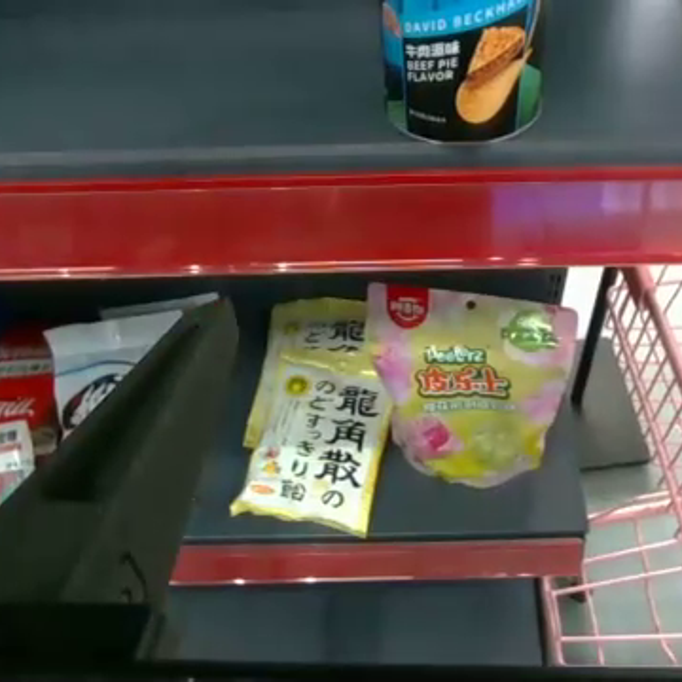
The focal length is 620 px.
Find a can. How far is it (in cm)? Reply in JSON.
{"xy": [461, 44], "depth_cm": 22.4}
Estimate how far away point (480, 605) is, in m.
0.940
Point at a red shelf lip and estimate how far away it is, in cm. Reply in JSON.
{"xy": [461, 559], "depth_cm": 60.0}
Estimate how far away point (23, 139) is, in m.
0.274
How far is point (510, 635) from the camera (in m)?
0.918
